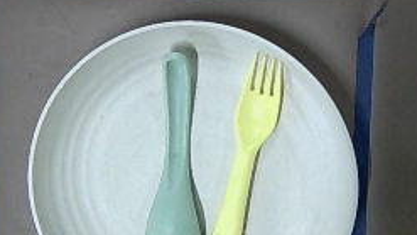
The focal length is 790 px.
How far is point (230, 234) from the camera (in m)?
0.488
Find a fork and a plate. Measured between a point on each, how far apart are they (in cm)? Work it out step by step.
Fork: at (239, 184), depth ≈ 48.5 cm
Plate: at (86, 191), depth ≈ 50.3 cm
Gap across the image ≈ 9.8 cm
Depth gap = 50.3 - 48.5 = 1.8 cm
Total distance = √(gap across the image² + depth gap²) = √(9.8² + 1.8²) = 10.0 cm
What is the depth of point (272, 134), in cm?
48.8
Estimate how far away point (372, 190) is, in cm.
49.0
